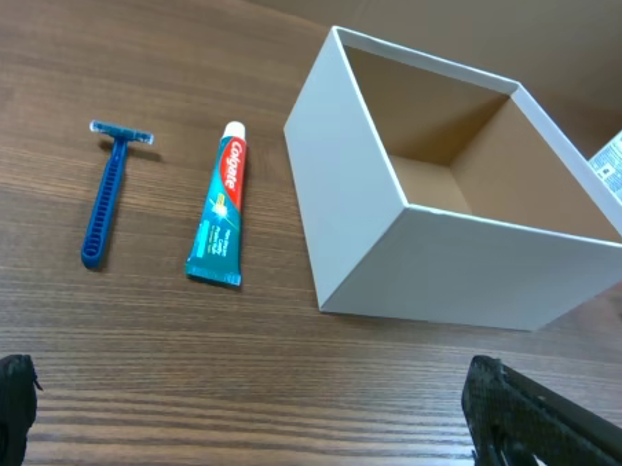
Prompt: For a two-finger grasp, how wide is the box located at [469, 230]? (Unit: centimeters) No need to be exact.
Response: 22 cm

